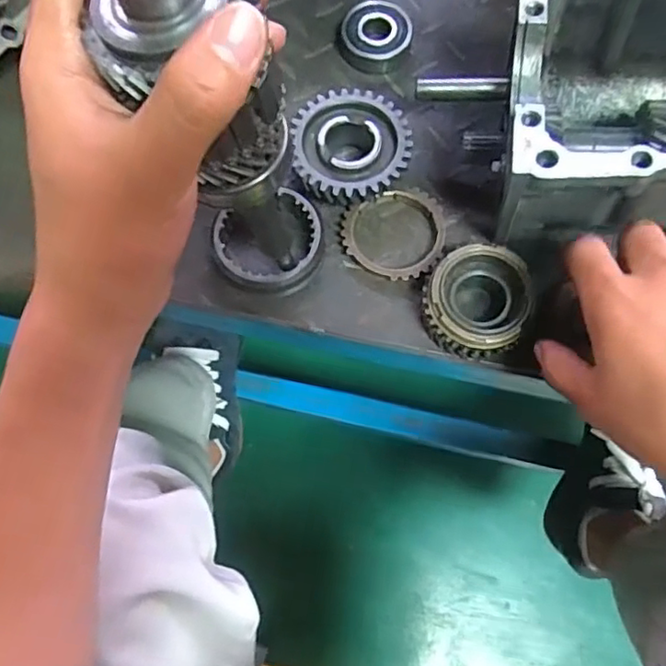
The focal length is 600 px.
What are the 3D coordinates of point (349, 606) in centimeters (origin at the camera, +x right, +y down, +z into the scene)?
(2.7, 46.4, 101.0)

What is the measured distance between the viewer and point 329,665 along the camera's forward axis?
3.236 feet

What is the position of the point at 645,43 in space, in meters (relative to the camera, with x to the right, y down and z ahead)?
(0.185, -0.172, 0.353)

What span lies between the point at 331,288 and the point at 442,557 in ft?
2.53

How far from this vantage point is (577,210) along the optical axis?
0.34m

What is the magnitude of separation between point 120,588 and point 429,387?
0.61 metres

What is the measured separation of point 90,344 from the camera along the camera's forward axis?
21.7 cm

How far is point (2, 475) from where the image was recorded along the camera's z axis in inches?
8.77

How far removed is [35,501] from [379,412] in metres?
0.68

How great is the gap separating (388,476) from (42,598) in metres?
0.85

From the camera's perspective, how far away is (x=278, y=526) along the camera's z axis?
3.406ft

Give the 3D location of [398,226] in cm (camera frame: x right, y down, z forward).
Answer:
(4.4, -7.0, 39.5)

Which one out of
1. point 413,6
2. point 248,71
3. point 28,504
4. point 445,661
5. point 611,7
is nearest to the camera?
point 248,71

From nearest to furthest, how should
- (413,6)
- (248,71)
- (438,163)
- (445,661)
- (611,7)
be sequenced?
1. (248,71)
2. (611,7)
3. (438,163)
4. (413,6)
5. (445,661)

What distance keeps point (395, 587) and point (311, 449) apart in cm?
27.0

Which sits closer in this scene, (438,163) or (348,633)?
(438,163)

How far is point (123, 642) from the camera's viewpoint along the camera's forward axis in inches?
11.80

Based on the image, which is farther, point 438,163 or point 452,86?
point 438,163

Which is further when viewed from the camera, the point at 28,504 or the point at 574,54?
the point at 574,54

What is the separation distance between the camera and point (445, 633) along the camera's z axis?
0.97m

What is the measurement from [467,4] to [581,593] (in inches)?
36.54

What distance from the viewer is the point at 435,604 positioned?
989 millimetres

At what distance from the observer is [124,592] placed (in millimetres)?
296
